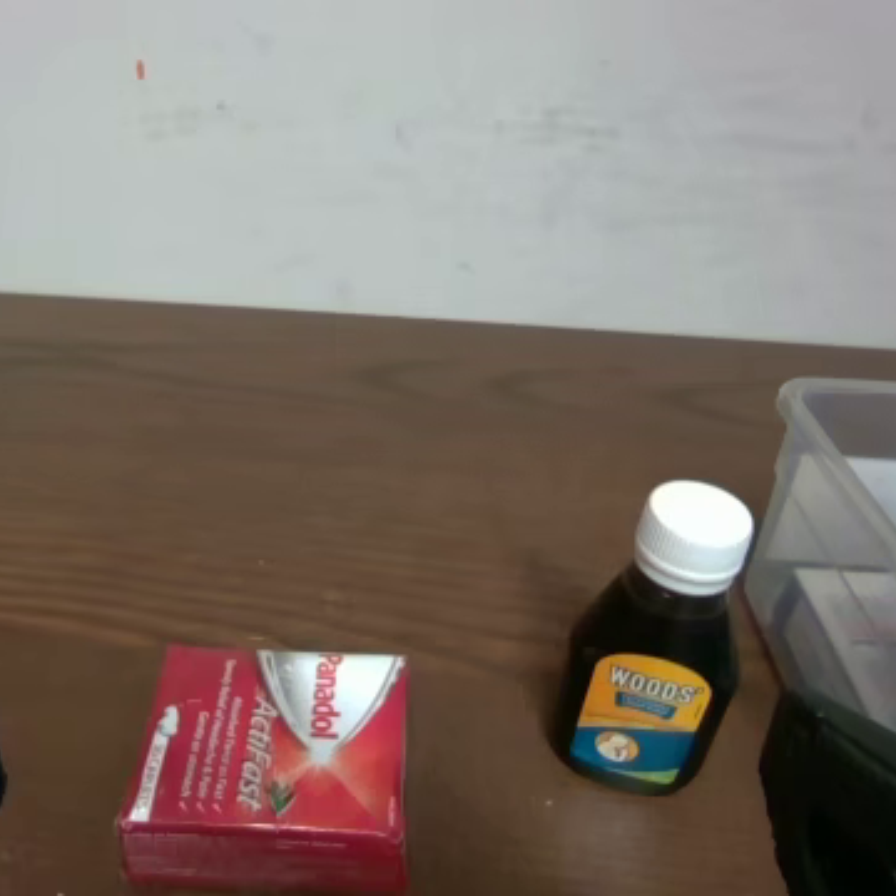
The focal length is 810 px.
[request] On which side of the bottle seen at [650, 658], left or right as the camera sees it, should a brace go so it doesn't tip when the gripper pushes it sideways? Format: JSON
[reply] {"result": "right"}
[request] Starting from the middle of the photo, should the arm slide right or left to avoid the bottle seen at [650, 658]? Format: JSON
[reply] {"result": "left"}
